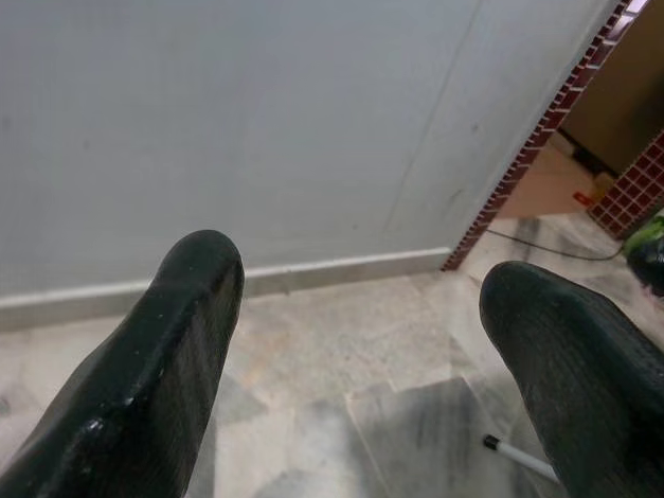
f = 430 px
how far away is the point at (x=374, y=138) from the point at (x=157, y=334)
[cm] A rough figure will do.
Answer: 83
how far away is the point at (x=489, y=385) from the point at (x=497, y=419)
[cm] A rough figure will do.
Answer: 8
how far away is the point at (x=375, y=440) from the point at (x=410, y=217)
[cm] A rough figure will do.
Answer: 52
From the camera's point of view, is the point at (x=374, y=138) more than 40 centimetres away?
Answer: yes
